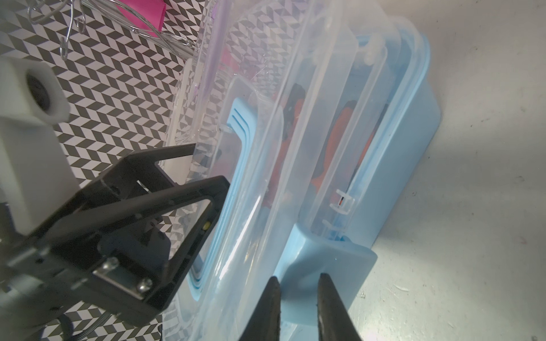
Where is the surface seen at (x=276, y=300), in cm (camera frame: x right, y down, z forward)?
(-0.1, 4.8, 7.8)

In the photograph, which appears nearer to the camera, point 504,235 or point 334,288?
point 334,288

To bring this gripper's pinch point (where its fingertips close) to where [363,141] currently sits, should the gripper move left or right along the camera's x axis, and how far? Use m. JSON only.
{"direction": "right", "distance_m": 0.039}

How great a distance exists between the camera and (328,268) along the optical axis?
0.312 feet

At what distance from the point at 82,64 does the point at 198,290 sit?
72.4cm

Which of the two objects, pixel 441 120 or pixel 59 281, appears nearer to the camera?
pixel 59 281

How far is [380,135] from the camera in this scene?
9.7 centimetres

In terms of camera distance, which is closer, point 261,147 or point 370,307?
point 261,147

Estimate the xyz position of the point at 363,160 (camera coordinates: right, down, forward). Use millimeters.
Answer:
(45, -6, 101)

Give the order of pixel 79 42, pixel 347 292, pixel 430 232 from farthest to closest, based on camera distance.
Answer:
pixel 79 42 → pixel 430 232 → pixel 347 292

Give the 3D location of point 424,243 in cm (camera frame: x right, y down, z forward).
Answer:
(10.5, 4.7, 13.6)

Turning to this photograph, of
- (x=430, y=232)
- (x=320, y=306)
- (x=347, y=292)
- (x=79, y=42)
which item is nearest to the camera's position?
(x=320, y=306)

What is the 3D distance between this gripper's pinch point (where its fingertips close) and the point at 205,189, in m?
0.071

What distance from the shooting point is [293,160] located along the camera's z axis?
9.0 centimetres

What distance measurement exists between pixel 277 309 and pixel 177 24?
751 millimetres

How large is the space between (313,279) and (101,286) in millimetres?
110

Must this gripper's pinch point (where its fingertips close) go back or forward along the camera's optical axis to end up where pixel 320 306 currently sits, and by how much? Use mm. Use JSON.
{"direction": "back", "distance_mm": 22}

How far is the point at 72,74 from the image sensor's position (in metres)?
0.515

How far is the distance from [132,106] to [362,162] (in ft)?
2.426

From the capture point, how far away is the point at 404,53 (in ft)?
0.296

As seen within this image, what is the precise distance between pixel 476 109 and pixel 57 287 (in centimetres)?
25.9

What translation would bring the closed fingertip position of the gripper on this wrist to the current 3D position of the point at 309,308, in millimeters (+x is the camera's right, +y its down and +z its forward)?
(11, 13, 2)

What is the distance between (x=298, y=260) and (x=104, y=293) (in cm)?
10.3

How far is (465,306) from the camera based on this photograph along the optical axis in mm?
116

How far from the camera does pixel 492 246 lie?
4.42 inches

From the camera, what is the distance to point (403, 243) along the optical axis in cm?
14.6

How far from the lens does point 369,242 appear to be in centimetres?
15.4
